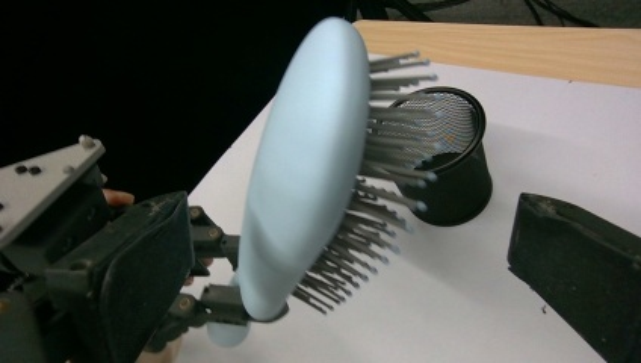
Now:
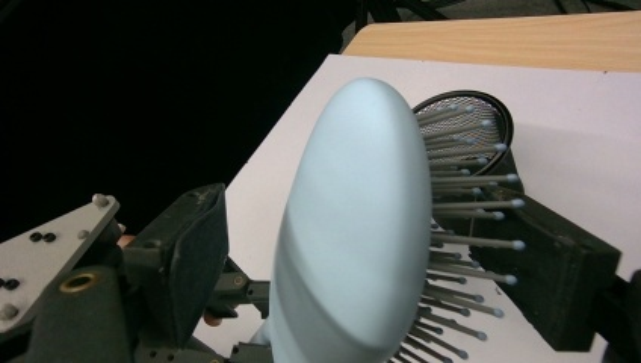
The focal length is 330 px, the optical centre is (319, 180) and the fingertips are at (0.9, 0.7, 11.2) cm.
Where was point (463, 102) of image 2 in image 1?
[441, 96]
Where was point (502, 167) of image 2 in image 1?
[472, 160]
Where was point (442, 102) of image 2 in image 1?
[422, 96]
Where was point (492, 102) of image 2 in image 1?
[468, 99]
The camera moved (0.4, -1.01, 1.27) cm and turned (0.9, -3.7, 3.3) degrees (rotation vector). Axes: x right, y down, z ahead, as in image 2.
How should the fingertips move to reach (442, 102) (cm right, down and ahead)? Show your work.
Match in image 1: (422, 96)
Lens distortion: small
Corrected for the turn = (422, 96) rotated by (-0.9, 3.7, -3.3) degrees = (440, 93)
Shift in y = 93 − 102 = -9 px, too small to triangulate
Depth by eye ≈ 26.5 cm
Right of the camera = (x − centre x) × depth / focal length = (442 − 319) × 26.5 / 330 = 9.9 cm
Down from the camera = (y − centre y) × depth / focal length = (102 − 180) × 26.5 / 330 = -6.3 cm
Offset = (right, down, depth) − fingertips = (9.9, -6.3, 26.5) − (0.9, 0.7, 11.2) = (9.0, -7.0, 15.3) cm
Is that point where the fingertips would close? no
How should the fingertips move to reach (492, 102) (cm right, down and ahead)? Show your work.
Match in image 1: (468, 99)
Lens distortion: small
Corrected for the turn = (468, 99) rotated by (-0.9, 3.7, -3.3) degrees = (489, 93)
Shift in y = 93 − 102 = -9 px, too small to triangulate
Depth by eye ≈ 23.6 cm
Right of the camera = (x − centre x) × depth / focal length = (492 − 319) × 23.6 / 330 = 12.4 cm
Down from the camera = (y − centre y) × depth / focal length = (102 − 180) × 23.6 / 330 = -5.6 cm
Offset = (right, down, depth) − fingertips = (12.4, -5.6, 23.6) − (0.9, 0.7, 11.2) = (11.5, -6.3, 12.4) cm
Is that point where the fingertips would close? no
